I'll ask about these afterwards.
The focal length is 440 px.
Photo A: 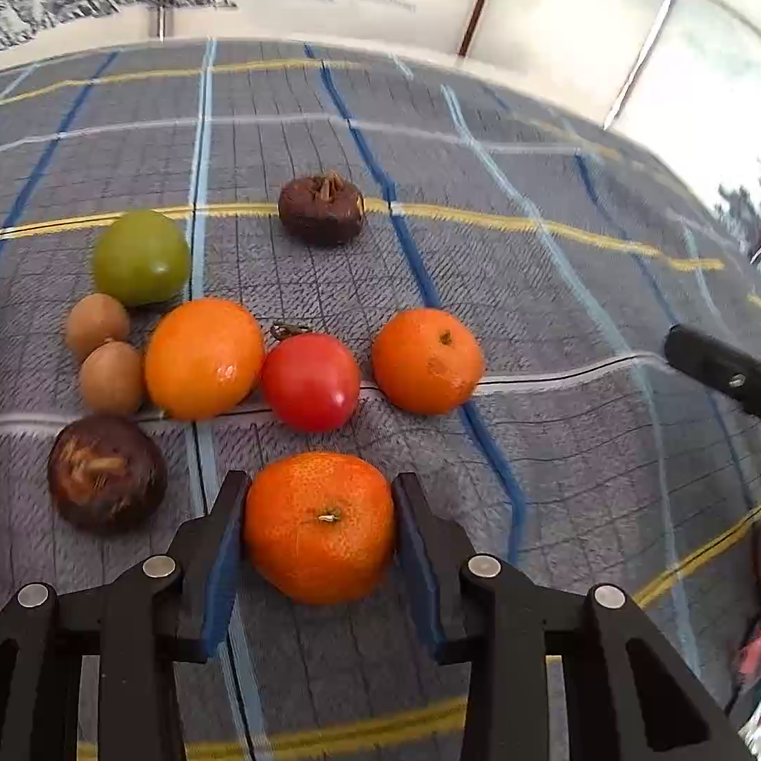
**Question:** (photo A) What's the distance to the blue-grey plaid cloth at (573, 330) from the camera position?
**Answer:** roughly 20 cm

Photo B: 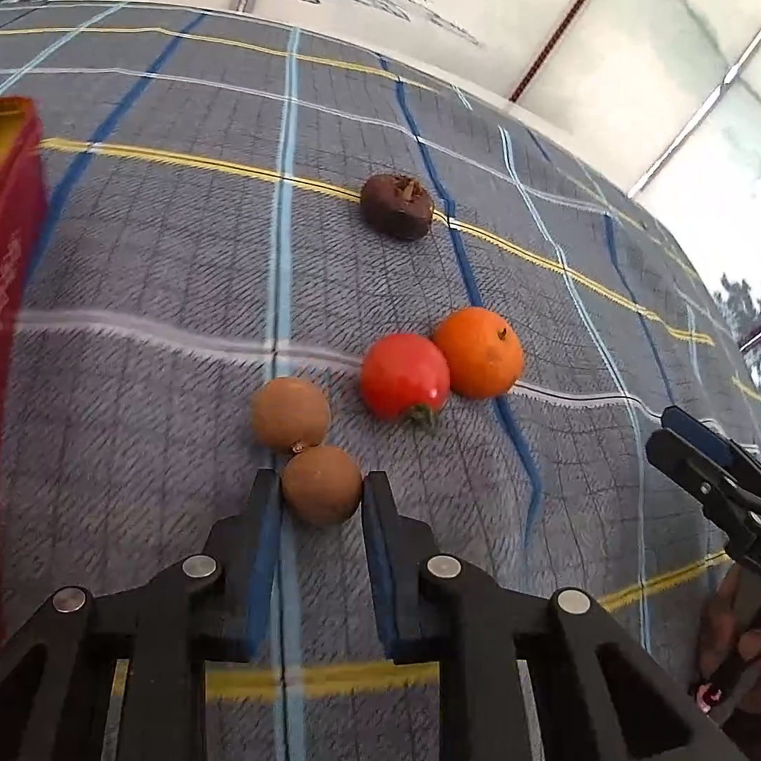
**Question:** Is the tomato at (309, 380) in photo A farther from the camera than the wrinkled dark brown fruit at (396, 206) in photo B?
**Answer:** no

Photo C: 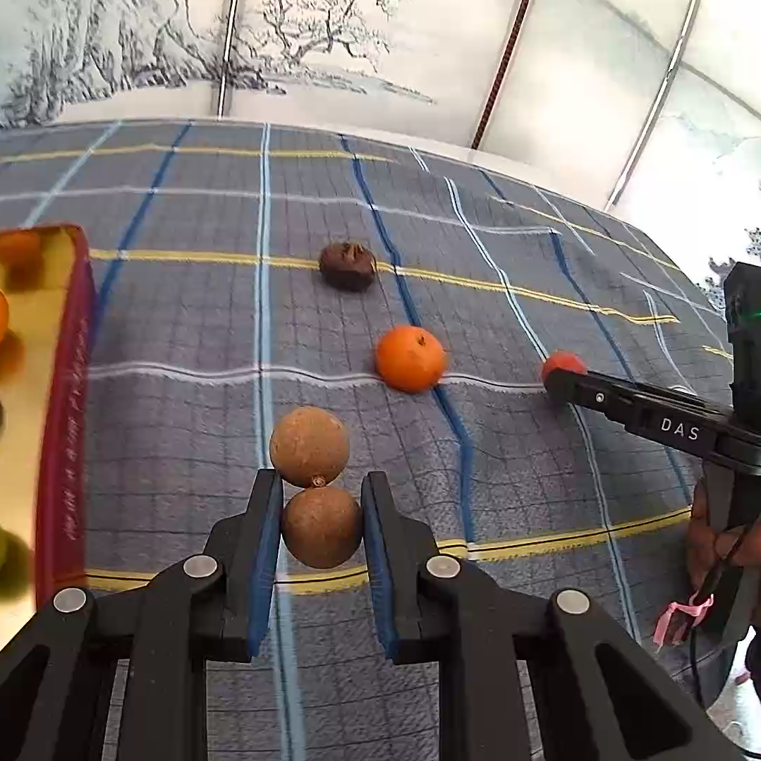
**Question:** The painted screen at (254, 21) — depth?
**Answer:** roughly 52 cm

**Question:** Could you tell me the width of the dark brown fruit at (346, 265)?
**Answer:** roughly 4 cm

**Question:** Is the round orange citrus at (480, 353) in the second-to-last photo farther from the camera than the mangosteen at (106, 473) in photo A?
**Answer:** yes

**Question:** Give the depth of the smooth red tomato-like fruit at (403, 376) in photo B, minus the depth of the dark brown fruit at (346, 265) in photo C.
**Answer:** -14 cm

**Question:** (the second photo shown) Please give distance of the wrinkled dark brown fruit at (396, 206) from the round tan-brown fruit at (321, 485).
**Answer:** roughly 15 cm

